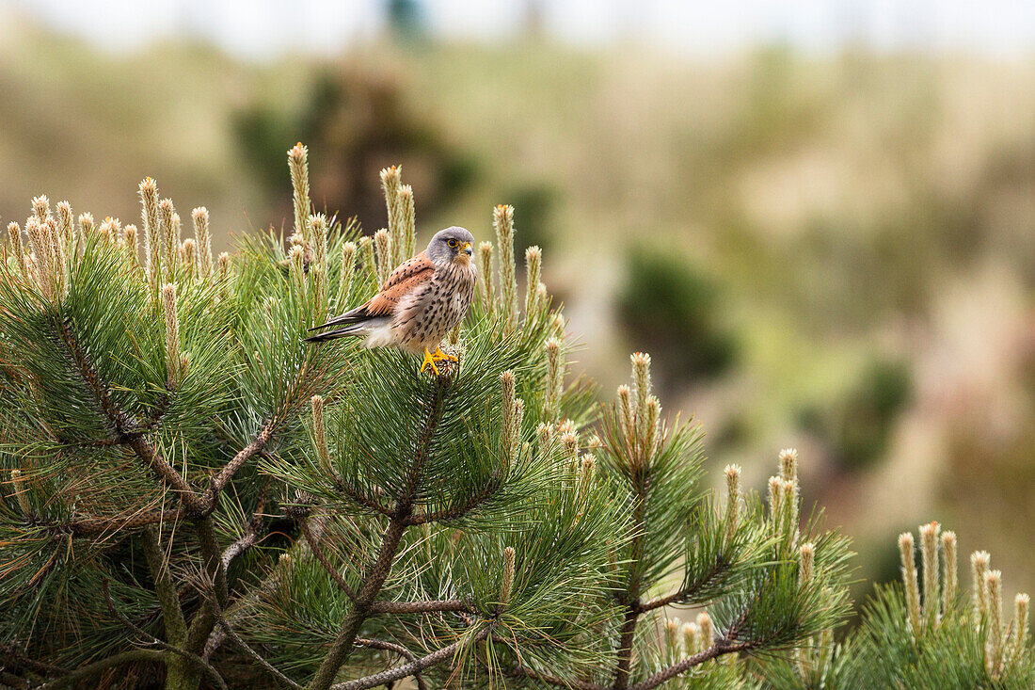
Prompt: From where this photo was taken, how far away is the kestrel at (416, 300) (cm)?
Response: 233.4 centimeters

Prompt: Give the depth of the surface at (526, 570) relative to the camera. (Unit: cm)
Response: 229.1 centimeters

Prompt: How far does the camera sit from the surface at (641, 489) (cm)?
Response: 258.3 centimeters

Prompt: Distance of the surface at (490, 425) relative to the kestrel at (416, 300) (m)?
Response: 0.255 meters

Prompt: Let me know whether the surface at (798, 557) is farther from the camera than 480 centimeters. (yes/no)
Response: no

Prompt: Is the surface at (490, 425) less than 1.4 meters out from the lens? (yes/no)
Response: no

